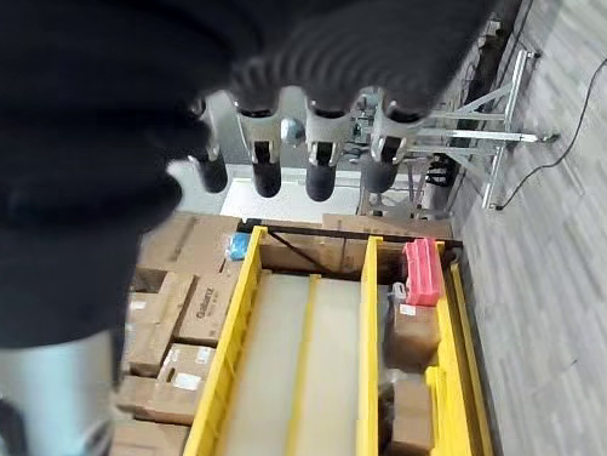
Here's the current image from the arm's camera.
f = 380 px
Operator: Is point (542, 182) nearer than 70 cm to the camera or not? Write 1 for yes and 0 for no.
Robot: 0
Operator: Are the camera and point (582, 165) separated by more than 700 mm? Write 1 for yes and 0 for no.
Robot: 1
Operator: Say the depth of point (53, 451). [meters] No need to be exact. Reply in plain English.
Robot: The camera is separated from point (53, 451) by 0.07 m.
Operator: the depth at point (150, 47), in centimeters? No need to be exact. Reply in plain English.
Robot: The distance from the camera to point (150, 47) is 5 cm.
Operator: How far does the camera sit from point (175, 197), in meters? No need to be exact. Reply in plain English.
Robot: Point (175, 197) appears at a camera distance of 0.07 m.
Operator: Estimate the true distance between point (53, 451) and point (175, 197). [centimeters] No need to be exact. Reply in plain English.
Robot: Point (53, 451) and point (175, 197) sit about 6 cm from each other.
